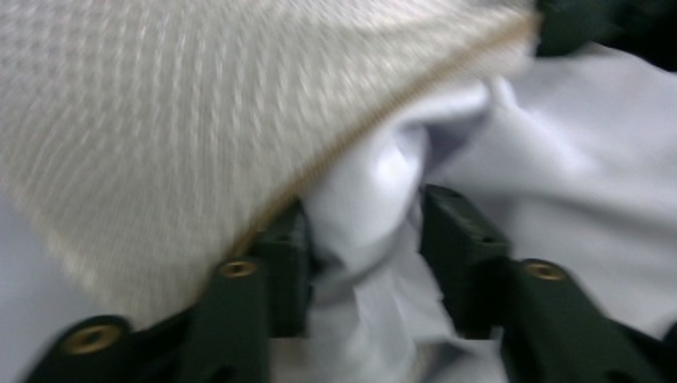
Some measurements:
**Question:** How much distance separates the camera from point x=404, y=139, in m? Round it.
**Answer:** 0.08

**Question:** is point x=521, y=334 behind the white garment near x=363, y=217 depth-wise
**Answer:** No.

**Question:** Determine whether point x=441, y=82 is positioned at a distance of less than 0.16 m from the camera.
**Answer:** Yes.

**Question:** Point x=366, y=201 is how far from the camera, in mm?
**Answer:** 82

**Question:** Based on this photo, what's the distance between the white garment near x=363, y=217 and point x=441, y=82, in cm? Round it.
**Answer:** 4

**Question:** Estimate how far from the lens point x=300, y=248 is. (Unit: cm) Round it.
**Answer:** 7

